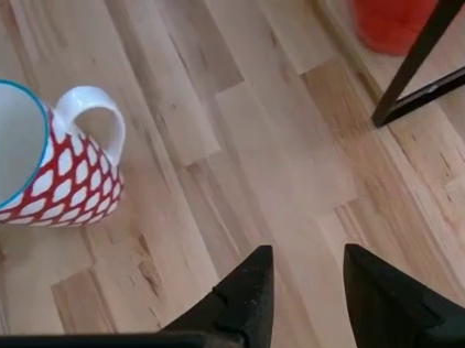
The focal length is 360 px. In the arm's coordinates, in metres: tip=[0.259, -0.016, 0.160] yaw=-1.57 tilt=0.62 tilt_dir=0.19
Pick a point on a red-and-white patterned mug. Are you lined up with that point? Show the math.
Red-and-white patterned mug: at (13, 154)
Spot straight below the gripper: (320, 277)
Offset right in the picture ~ -0.205 m
Offset up in the picture ~ 0.078 m
Picture right, in the arm's axes = (cos(yaw), sin(yaw)) = (cos(-1.57), sin(-1.57)) = (0.001, -1.000)
Picture up, in the arm's axes = (-sin(yaw), cos(yaw)) = (1.000, 0.001)
Move = offset right * picture right + offset up * picture up = -0.205 * (0.001, -1.000) + 0.078 * (1.000, 0.001) = (0.078, 0.205) m
Target = tip + move = (0.259, -0.016) + (0.078, 0.205) = (0.337, 0.189) m
Length of the move = sqrt(0.078**2 + 0.205**2) = 0.219 m
Lined up (within 0.02 m)? 0.219 >= 0.02, so no
